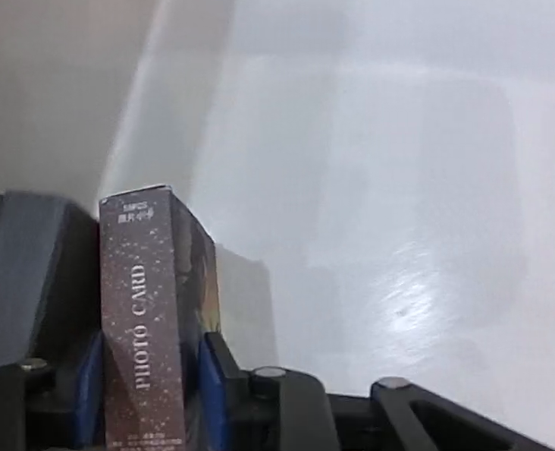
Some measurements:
Which is the closer of the two, the surface at (x=136, y=408) or the surface at (x=75, y=22)?
Answer: The surface at (x=136, y=408)
The grey box seen at (x=18, y=282) or the surface at (x=343, y=21): which one is nearer the camera?
Answer: The grey box seen at (x=18, y=282)
Which is the more faraway one, the surface at (x=23, y=400) or the surface at (x=314, y=315)?
Answer: The surface at (x=314, y=315)
